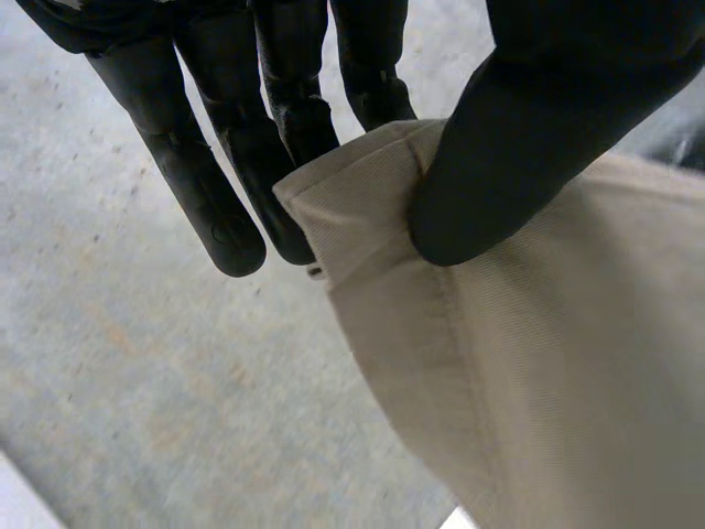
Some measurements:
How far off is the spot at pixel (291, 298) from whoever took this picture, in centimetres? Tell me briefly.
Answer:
Measured from the camera, the spot at pixel (291, 298) is 75 cm away.
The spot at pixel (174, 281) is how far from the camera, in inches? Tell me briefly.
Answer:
The spot at pixel (174, 281) lies at roughly 29 in from the camera.
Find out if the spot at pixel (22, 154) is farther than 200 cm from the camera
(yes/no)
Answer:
no
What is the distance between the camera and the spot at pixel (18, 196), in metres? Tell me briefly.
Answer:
From where the picture was taken, the spot at pixel (18, 196) is about 0.73 m away.
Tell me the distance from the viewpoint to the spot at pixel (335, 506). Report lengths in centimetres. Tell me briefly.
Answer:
The z-distance from the camera to the spot at pixel (335, 506) is 68 cm.
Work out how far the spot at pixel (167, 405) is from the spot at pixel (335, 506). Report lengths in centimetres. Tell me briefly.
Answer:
From the spot at pixel (167, 405) to the spot at pixel (335, 506) it is 31 cm.
